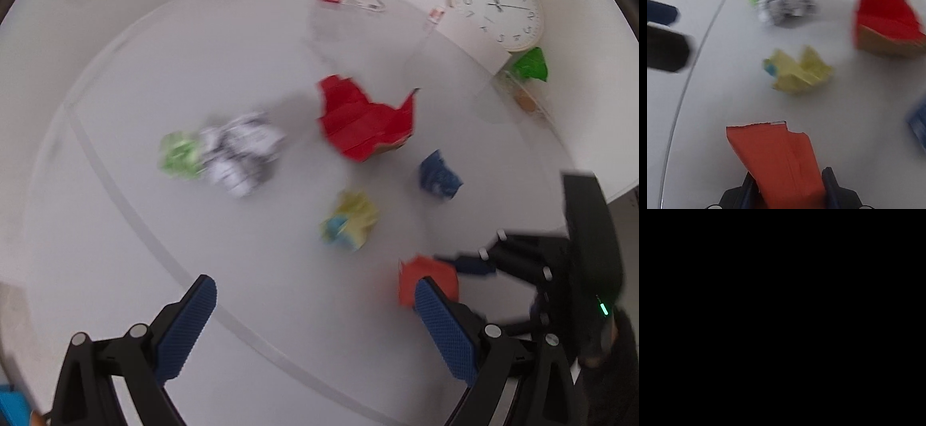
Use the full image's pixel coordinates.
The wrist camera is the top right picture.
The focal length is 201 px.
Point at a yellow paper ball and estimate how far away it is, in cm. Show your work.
Location: (799, 71)
Endpoints: (774, 78), (819, 56)
Span in the image = sqrt((819 - 774)**2 + (78 - 56)**2) = 50 px
Physical span ~ 4.2 cm
Depth = focal length * physical span / span in the image = 201 * 4.2 / 50 = 16.9 cm
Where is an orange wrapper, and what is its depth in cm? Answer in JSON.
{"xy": [784, 169], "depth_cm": 10.2}
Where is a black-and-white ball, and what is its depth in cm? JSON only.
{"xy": [784, 0], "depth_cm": 19.1}
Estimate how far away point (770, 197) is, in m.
0.093
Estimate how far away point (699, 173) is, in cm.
15.1
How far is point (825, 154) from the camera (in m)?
0.144
